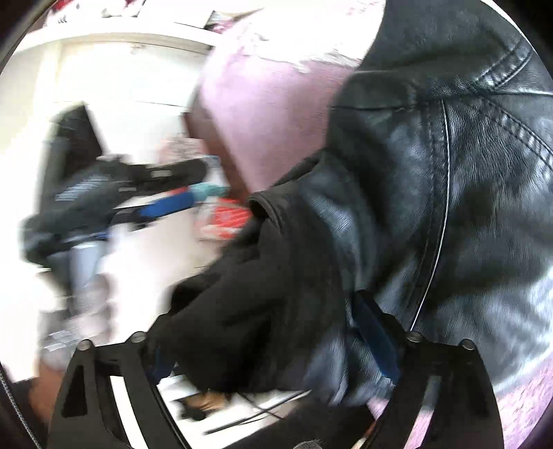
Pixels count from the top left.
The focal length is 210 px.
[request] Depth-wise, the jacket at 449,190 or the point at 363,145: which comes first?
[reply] The jacket at 449,190.
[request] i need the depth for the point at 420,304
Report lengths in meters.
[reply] About 0.126 m.
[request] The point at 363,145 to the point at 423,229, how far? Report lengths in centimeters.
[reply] About 7.6 cm.
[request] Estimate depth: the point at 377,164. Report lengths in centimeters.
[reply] About 13.7 cm.
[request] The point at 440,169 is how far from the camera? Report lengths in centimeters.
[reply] About 10.7 cm.
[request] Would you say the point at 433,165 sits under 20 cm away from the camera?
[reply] Yes.
